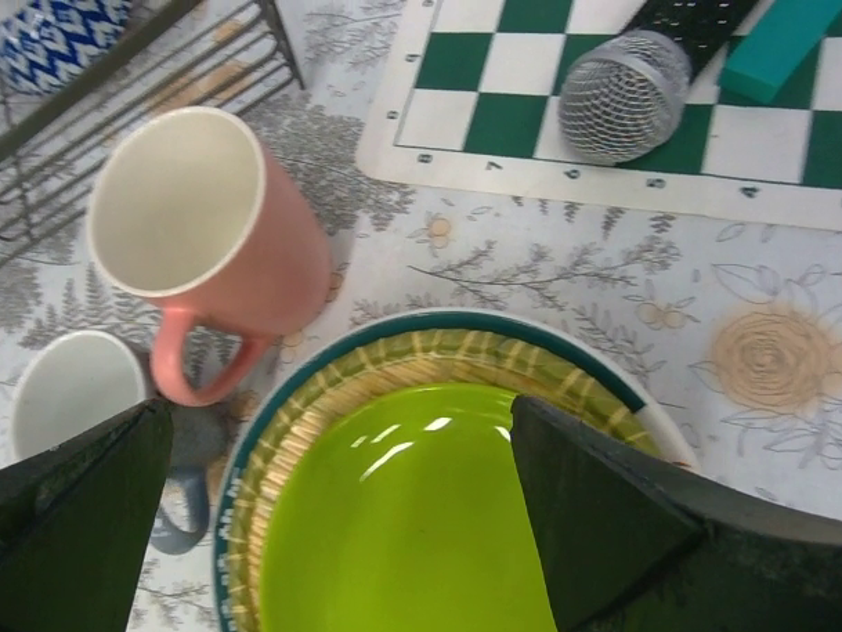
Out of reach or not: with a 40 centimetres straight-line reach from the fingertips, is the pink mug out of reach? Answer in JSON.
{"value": false}
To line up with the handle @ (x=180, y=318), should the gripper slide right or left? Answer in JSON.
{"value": "left"}
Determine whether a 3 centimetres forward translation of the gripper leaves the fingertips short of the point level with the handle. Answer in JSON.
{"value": true}
